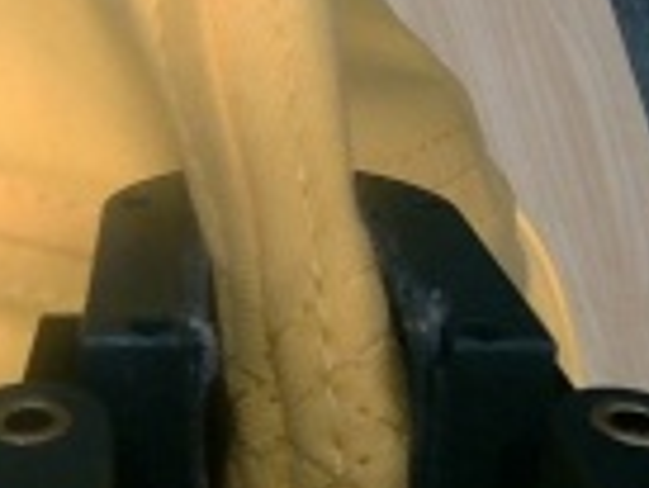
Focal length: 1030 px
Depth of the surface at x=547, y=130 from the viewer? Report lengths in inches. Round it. 20 inches
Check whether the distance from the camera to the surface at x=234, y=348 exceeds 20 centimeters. no
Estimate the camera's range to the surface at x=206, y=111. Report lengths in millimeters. 85 millimeters
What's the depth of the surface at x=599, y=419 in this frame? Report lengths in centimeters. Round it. 8 centimeters
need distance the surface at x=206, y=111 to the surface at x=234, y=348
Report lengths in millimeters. 20 millimeters
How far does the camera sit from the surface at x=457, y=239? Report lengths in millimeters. 94 millimeters
